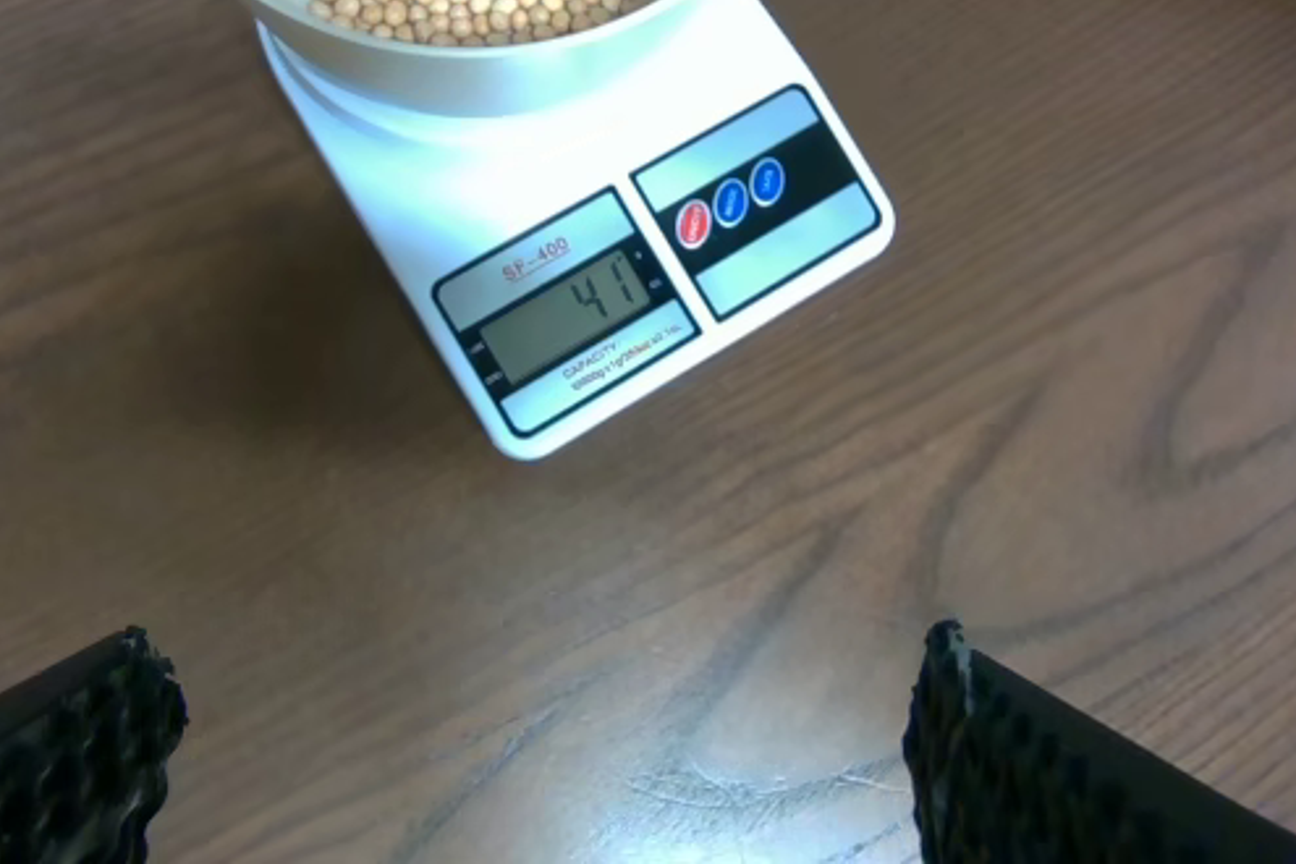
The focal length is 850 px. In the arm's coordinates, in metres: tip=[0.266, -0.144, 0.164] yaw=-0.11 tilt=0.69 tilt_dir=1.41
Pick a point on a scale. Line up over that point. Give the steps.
Scale: pixel (624, 265)
Going straight down, the gripper lands at: (523, 632)
Gap right in the image: about 0.030 m
Gap up in the image: about 0.114 m
Image right, in the arm's axes = (cos(yaw), sin(yaw)) = (cos(-0.11), sin(-0.11)) = (0.994, -0.110)
Image up, in the arm's axes = (-sin(yaw), cos(yaw)) = (0.110, 0.994)
Move = gap right * image right + gap up * image up = 0.030 * (0.994, -0.110) + 0.114 * (0.110, 0.994) = (0.042, 0.110) m
Goal = tip + move = (0.266, -0.144) + (0.042, 0.110) = (0.308, -0.034) m
Length of the move = sqrt(0.042^2 + 0.110^2) = 0.118 m
Lined up to begin with (within 0.02 m)? 0.118 >= 0.02, so no
